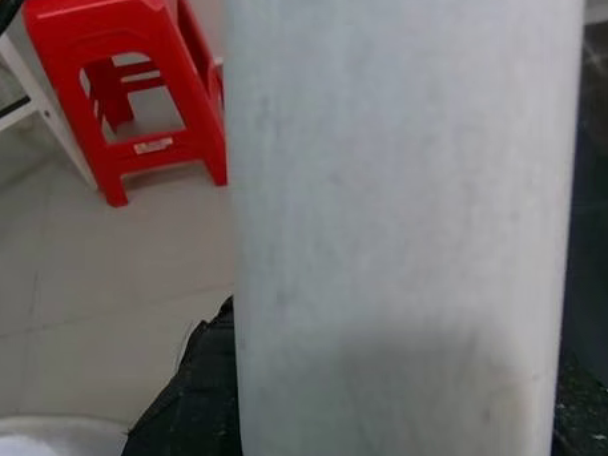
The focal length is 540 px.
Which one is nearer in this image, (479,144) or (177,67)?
(479,144)

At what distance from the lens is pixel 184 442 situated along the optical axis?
0.062 meters

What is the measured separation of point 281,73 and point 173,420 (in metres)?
0.043

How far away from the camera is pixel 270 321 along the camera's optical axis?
5.7 cm

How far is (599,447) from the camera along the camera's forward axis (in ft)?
0.196

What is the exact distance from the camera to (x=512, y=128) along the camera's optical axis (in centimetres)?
5.2

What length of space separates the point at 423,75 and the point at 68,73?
1361mm

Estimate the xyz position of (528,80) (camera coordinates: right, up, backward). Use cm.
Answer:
(2.2, 1.4, -5.3)

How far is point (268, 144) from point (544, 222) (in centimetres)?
2.9

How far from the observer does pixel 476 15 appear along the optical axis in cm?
5.1

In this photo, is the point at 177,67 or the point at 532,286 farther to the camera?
the point at 177,67

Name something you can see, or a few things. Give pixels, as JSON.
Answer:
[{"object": "red stool", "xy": [145, 52]}]

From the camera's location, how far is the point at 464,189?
5.2cm

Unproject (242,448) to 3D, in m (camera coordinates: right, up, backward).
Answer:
(-0.007, -0.025, -0.061)

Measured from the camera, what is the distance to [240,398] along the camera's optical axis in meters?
0.062

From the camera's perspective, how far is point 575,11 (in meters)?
0.056

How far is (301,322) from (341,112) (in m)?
0.021
